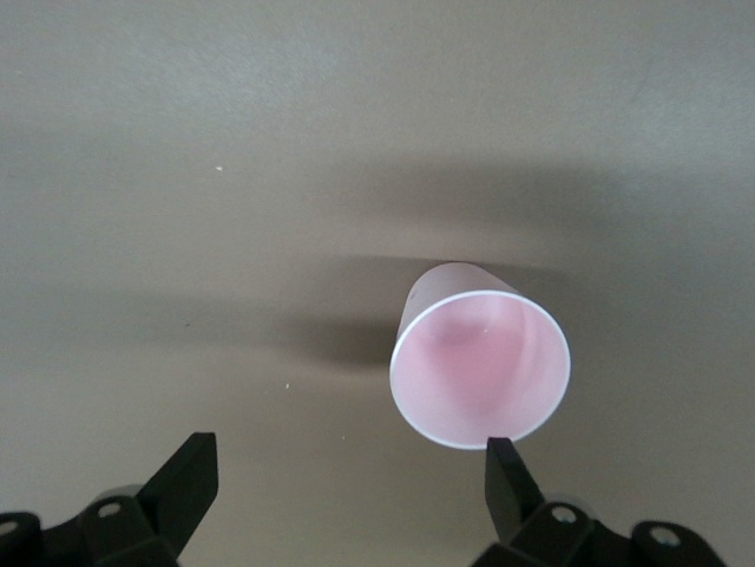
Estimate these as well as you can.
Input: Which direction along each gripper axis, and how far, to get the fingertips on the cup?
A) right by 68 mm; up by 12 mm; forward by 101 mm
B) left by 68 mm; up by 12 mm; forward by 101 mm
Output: A
